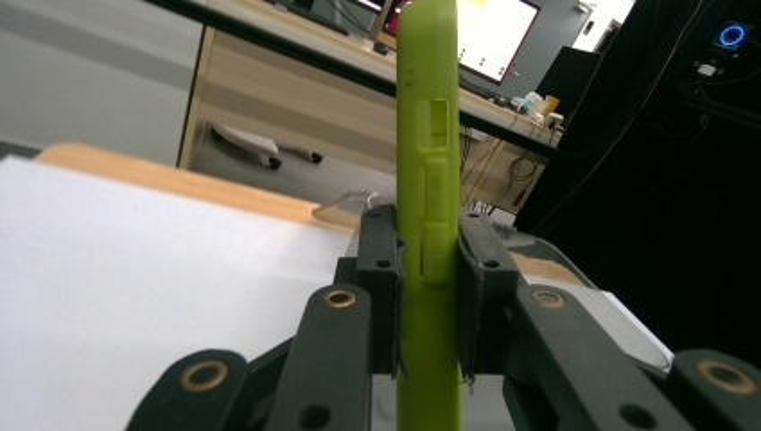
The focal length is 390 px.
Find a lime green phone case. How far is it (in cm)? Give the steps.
Location: (429, 388)
Edges: (399, 215), (456, 215)
Apparent size = 456 - 399 = 57 px
Actual size: about 1.4 cm
Distance from the camera = focal length * actual size / apparent size = 390 * 1.4 / 57 = 9.6 cm
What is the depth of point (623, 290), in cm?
142.3
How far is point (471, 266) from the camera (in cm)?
8.0
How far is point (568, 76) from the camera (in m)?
1.999
